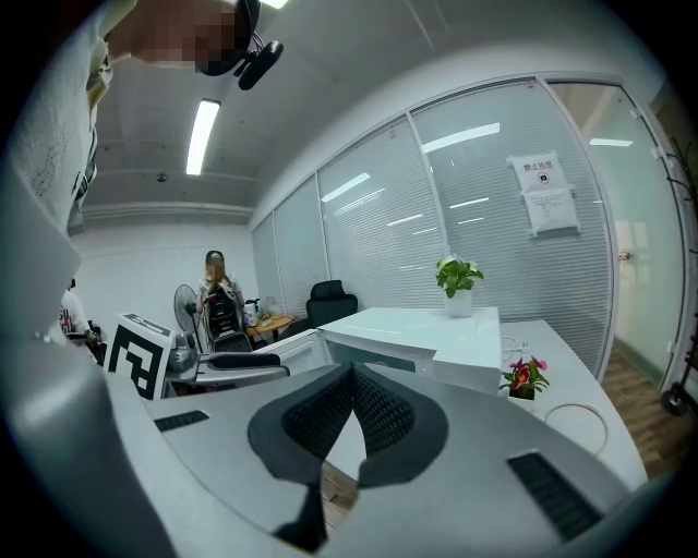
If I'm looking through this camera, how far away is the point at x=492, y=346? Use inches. 8.6 inches.
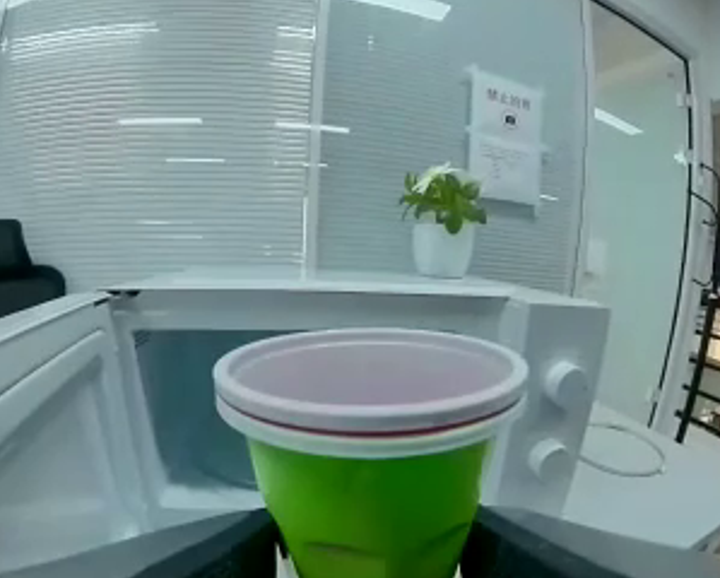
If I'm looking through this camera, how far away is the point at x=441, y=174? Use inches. 19.7 inches.
